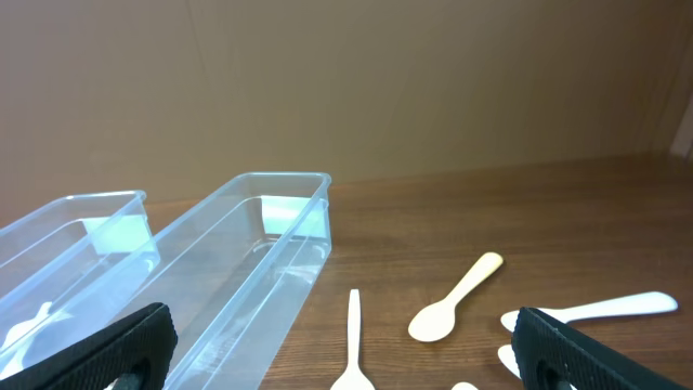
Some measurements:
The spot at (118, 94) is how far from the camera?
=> 0.553 m
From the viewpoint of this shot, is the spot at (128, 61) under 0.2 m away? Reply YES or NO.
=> NO
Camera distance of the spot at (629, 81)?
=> 0.553 m
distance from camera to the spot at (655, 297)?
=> 0.310 m
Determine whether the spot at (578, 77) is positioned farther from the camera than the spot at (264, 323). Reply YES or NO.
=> YES
